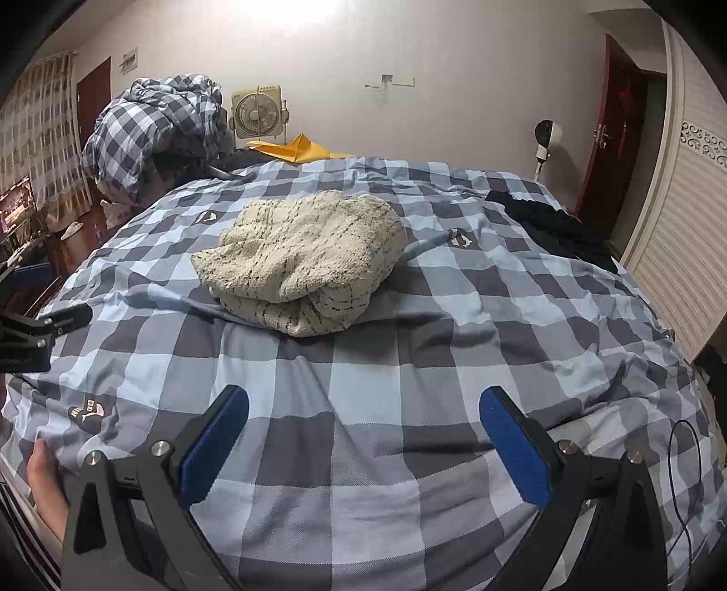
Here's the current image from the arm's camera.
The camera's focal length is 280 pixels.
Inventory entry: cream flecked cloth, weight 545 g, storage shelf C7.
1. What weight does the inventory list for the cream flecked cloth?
545 g
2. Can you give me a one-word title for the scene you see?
Bedroom
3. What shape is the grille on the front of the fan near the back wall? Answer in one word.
Round
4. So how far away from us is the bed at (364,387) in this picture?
226 mm
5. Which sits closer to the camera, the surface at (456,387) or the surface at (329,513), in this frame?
the surface at (329,513)
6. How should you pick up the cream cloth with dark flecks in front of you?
Pinch a raised fold between your fingers and lift slowly so the cloth doesn't snag.
